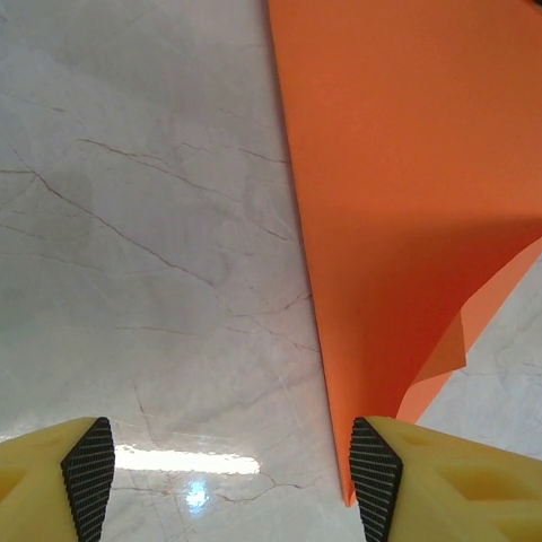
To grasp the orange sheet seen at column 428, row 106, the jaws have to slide right.
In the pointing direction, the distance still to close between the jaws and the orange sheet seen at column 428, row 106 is 9.6 cm.
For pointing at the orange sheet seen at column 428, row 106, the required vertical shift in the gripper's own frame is up.
